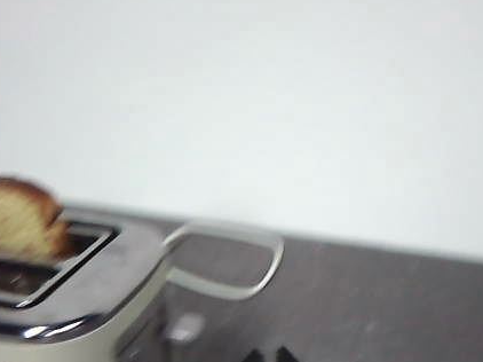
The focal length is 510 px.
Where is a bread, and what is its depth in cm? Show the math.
Pixel: (7, 215)
Edge pixels: (4, 254), (14, 179)
Span in pixels = sqrt((14 - 4)^2 + (254 - 179)^2) = 76 px
Actual span ≈ 6.0 cm
Distance from the camera = focal length * actual span / span in pixels = 510 * 6.0 / 76 = 40.3 cm
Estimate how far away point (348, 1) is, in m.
0.64
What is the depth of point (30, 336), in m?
0.32
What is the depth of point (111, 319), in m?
0.34
